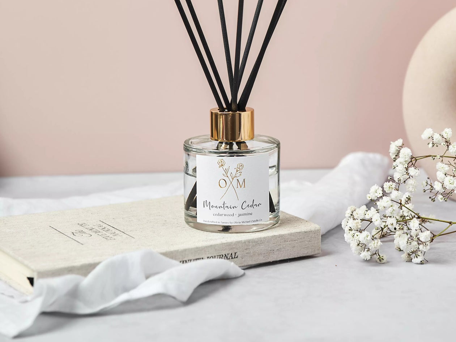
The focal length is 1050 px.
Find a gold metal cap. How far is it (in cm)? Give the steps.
Location: (232, 125)
Edge pixels: (211, 126), (254, 124)
Size in pixels = sqrt((254 - 211)^2 + (126 - 124)^2) = 43 px
Actual size ≈ 3.1 cm
Depth = focal length * actual size / size in pixels = 1050 * 3.1 / 43 = 75.7 cm
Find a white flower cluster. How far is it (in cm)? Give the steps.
Location: (390, 214)
Edge pixels: (378, 262), (402, 141)
Size in pixels = sqrt((402 - 378)^2 + (262 - 141)^2) = 123 px
Actual size ≈ 9.2 cm
Depth = focal length * actual size / size in pixels = 1050 * 9.2 / 123 = 78.5 cm
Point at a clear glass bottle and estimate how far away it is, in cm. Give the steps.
Location: (231, 176)
Edge pixels: (231, 112), (231, 231)
Size in pixels = 231 - 112 = 119 px
Actual size ≈ 8.7 cm
Depth = focal length * actual size / size in pixels = 1050 * 8.7 / 119 = 76.8 cm
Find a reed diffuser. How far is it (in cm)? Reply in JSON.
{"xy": [231, 137], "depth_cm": 76.8}
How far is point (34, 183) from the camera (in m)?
1.060
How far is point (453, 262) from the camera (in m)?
0.784
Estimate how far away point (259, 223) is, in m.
0.767
